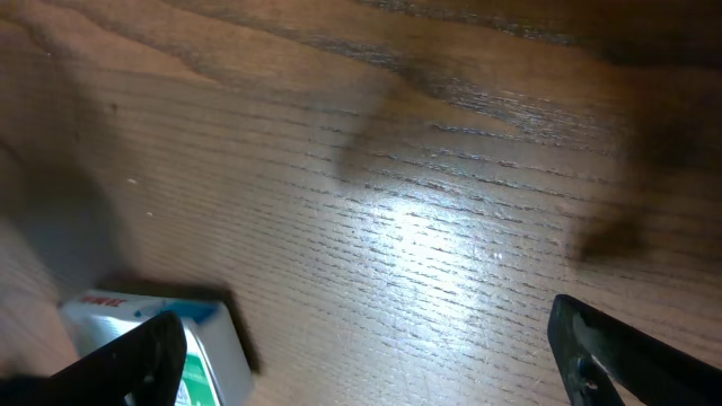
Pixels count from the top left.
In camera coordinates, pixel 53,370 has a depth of thirty-three centimetres.
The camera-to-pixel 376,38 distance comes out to ten centimetres.
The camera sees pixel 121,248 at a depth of twenty centimetres.
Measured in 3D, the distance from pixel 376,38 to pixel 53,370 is forty-two centimetres.
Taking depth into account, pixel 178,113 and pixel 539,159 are thirteen centimetres apart.
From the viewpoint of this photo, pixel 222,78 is thirteen centimetres away.
